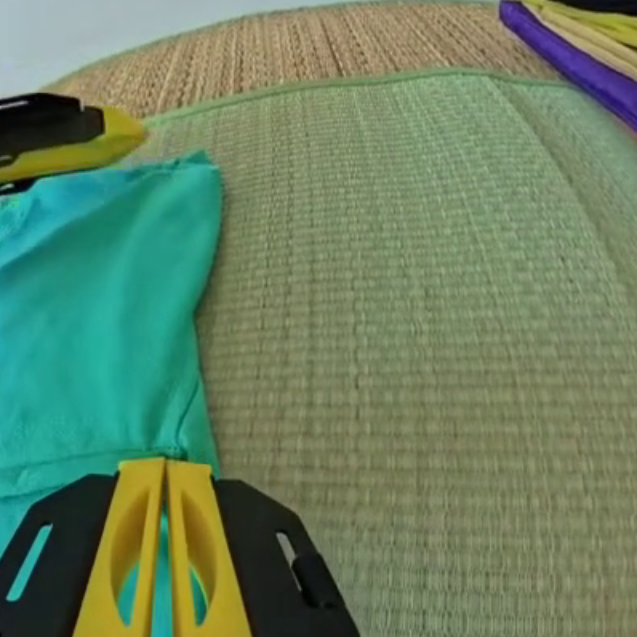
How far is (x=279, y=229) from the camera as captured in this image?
0.30m

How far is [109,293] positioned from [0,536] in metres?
0.17

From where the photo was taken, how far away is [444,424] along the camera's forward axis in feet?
0.68

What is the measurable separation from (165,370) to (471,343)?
16.0cm

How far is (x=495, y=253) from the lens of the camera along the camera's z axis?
0.27 meters

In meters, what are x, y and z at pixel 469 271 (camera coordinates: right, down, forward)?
(0.086, -0.030, 0.265)

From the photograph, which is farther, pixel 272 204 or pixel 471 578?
pixel 272 204

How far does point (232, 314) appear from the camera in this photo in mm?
264

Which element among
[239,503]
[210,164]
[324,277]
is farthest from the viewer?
[210,164]

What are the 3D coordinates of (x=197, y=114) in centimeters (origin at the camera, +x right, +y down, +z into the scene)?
(-10.2, -20.6, 43.2)

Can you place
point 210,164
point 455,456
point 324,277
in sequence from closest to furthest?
point 455,456, point 324,277, point 210,164

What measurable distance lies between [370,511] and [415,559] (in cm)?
2.8

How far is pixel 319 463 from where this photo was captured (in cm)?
20.1

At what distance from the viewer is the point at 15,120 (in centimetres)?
22.1

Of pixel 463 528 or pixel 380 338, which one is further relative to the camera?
pixel 380 338

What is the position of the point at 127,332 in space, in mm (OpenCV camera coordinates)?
(-112, 4, 256)

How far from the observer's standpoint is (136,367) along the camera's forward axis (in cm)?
23.8

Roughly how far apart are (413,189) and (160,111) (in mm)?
294

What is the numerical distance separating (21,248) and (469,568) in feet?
1.29

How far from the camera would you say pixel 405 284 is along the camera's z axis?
263mm

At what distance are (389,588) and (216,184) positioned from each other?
0.952 ft

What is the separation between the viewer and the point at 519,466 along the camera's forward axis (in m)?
0.19
